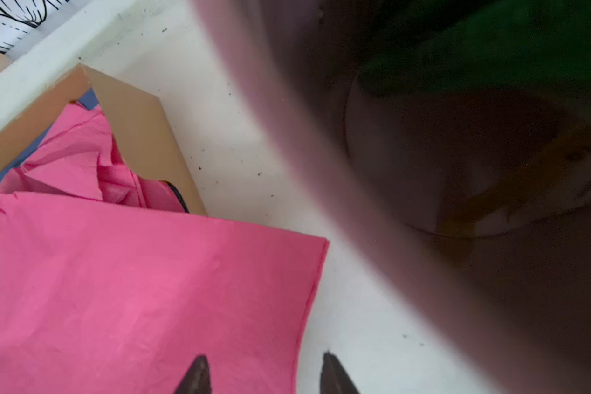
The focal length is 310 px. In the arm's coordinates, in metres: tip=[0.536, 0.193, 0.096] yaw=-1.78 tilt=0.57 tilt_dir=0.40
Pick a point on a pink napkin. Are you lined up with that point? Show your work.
Pink napkin: at (72, 298)
Spot straight below the gripper: (319, 286)
Offset right in the image ≈ -0.129 m
Offset up in the image ≈ -0.007 m
Image right, in the arm's axes = (cos(yaw), sin(yaw)) = (cos(-1.78), sin(-1.78)) = (-0.208, -0.978)
Image up, in the arm's axes = (-sin(yaw), cos(yaw)) = (0.978, -0.208)
Move = offset right × image right + offset up × image up = -0.129 × (-0.208, -0.978) + (-0.007) × (0.978, -0.208) = (0.020, 0.128) m
New position = tip + move = (0.536, 0.193) + (0.020, 0.128) = (0.556, 0.321) m
Distance to move = √(0.020² + 0.128²) = 0.130 m
Lined up (within 0.02 m)? 0.130 ≥ 0.02, so no
